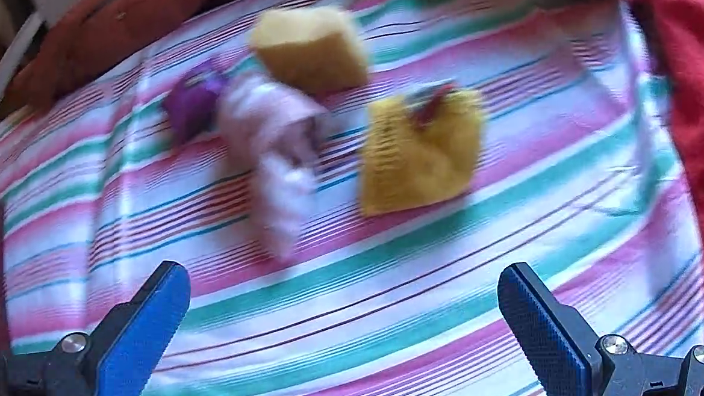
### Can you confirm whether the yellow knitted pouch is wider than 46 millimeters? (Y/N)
Y.

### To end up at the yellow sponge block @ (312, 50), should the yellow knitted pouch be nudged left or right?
Left.

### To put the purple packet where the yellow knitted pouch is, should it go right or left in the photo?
Right.

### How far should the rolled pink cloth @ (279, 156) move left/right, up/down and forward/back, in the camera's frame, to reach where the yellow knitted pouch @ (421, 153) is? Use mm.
Right by 71 millimeters, up by 1 millimeter, back by 13 millimeters.

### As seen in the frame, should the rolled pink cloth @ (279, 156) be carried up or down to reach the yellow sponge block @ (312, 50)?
Up.

